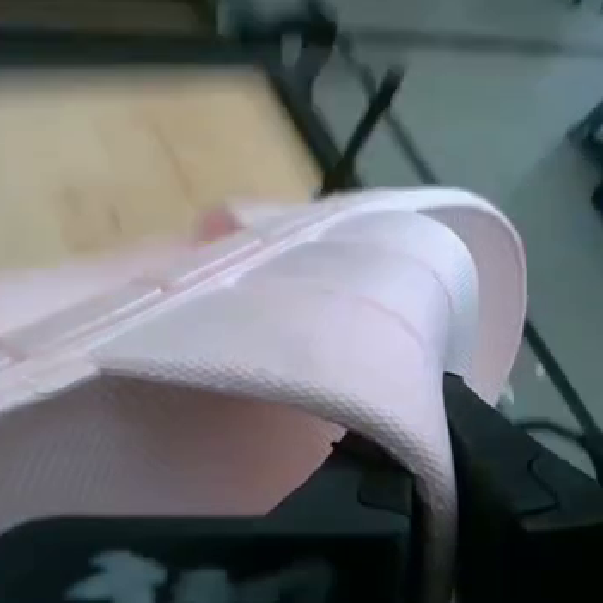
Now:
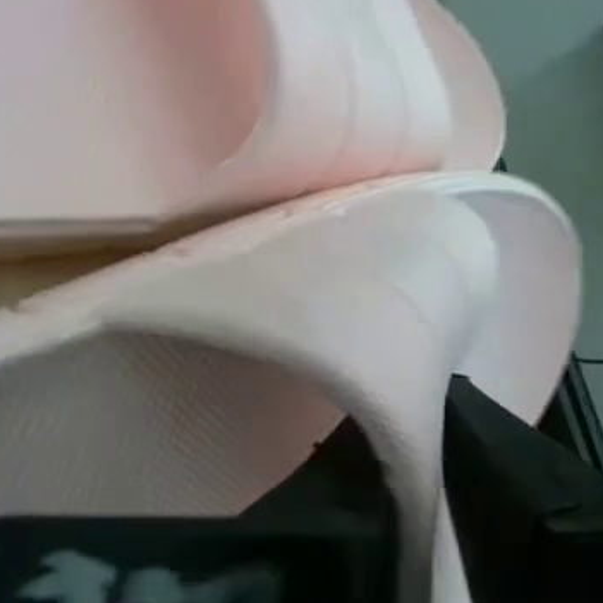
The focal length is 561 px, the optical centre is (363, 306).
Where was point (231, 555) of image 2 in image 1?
on the gripper
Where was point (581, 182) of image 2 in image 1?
[573, 274]
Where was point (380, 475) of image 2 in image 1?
on the gripper
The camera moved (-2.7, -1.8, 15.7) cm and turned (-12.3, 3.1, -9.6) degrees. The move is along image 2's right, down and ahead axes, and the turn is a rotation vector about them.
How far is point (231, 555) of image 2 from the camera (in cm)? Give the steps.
In image 1: it moves with the camera, so can't triangulate
Depth ≈ 3.6 cm
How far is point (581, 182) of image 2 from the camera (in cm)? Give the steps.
In image 1: (573, 274)
Lens distortion: small
Without the rotation = (573, 274) rotated by (12.3, -3.1, 9.6) degrees = (557, 186)
Parallax in x = 557 - 581 = -24 px
Pixels from centre = 557 - 363 = 194 px
Depth = (focal length · move right - pixels from centre · move ahead) / parallax = (561 · (-2.7) - 194 · 15.7) / (-24) = (-1514.7 - 3045.8) / (-24) = -4560.5 / (-24) = 190.0 cm
